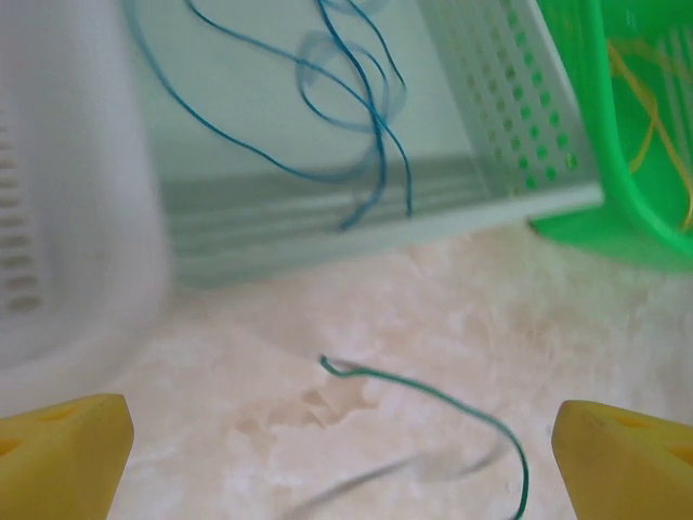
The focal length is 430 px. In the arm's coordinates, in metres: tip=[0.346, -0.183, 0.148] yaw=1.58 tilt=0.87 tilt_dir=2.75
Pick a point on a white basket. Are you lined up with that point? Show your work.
White basket: at (70, 140)
Going straight down, the gripper lands at: (227, 411)
Offset right in the picture ≈ -0.075 m
Offset up in the picture ≈ 0.089 m
Picture right, in the arm's axes = (cos(yaw), sin(yaw)) = (cos(1.58), sin(1.58)) = (-0.009, 1.000)
Picture up, in the arm's axes = (-sin(yaw), cos(yaw)) = (-1.000, -0.009)
Move = offset right × picture right + offset up × picture up = -0.075 × (-0.009, 1.000) + 0.089 × (-1.000, -0.009) = (-0.088, -0.076) m
New position = tip + move = (0.346, -0.183) + (-0.088, -0.076) = (0.258, -0.259) m
Distance to move = √((-0.088)² + (-0.076)²) = 0.116 m
Lined up (within 0.02 m)? 0.116 ≥ 0.02, so no
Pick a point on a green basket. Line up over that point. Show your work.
Green basket: at (636, 228)
Going straight down, the gripper lands at: (227, 411)
Offset right in the picture ≈ 0.204 m
Offset up in the picture ≈ 0.100 m
Picture right, in the arm's axes = (cos(yaw), sin(yaw)) = (cos(1.58), sin(1.58)) = (-0.009, 1.000)
Picture up, in the arm's axes = (-sin(yaw), cos(yaw)) = (-1.000, -0.009)
Move = offset right × picture right + offset up × picture up = 0.204 × (-0.009, 1.000) + 0.100 × (-1.000, -0.009) = (-0.102, 0.203) m
New position = tip + move = (0.346, -0.183) + (-0.102, 0.203) = (0.244, 0.020) m
Distance to move = √((-0.102)² + 0.203²) = 0.227 m
Lined up before the move (within 0.02 m)? 0.227 ≥ 0.02, so no
